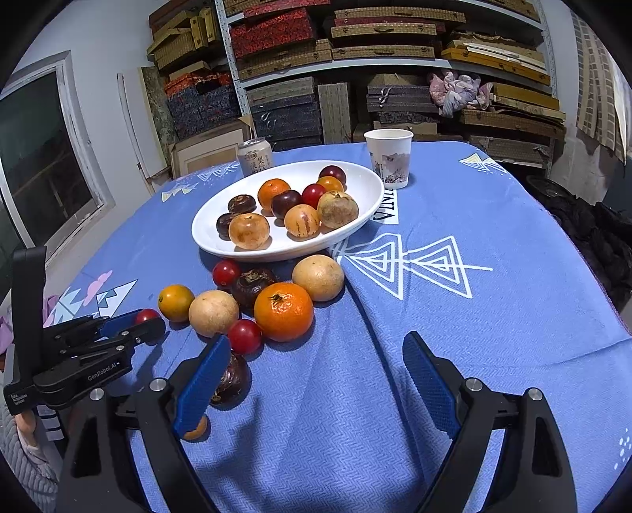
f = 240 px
If a divider is placed between the paper cup and the dark chestnut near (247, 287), on which side of it in the image does the dark chestnut end up, left or right?
Answer: Left.
Calling sorted(objects, key=lambda o: o.y) on pixel coordinates with y pointing down, which is first, the paper cup or the small orange fruit near (284, 307)?
Answer: The paper cup.
Starting above the paper cup, does the gripper need to move left in the image to reach the dark chestnut?
Answer: Yes.
Would `dist(the small orange fruit near (284, 307)) < dist(the paper cup)` evaluate to true, with dist measured from the camera?
Answer: Yes.
Towing the paper cup and the small orange fruit near (284, 307) away from the lens together, is the small orange fruit near (284, 307) the trailing one?
Answer: Yes.
